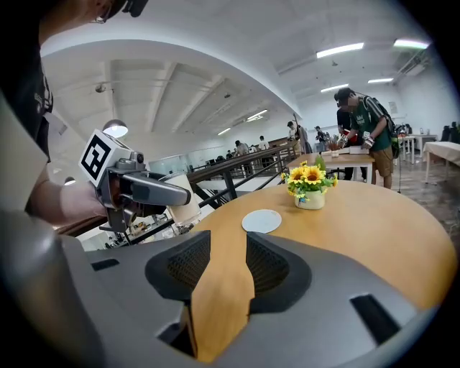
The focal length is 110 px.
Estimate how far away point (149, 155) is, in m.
4.88
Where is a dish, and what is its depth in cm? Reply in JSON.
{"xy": [262, 221], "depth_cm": 39.3}
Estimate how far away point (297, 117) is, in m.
3.98
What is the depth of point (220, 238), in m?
0.37
